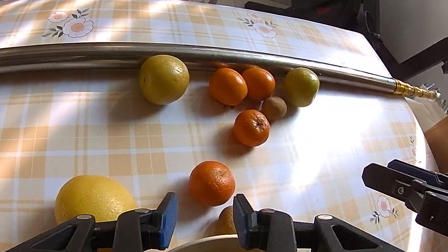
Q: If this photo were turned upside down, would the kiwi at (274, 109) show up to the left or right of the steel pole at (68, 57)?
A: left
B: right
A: A
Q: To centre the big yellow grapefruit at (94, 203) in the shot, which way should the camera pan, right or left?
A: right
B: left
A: B
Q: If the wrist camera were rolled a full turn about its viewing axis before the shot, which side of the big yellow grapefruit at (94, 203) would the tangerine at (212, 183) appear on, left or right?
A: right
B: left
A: A
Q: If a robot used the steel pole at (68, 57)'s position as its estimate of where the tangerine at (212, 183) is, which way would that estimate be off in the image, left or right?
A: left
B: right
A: A
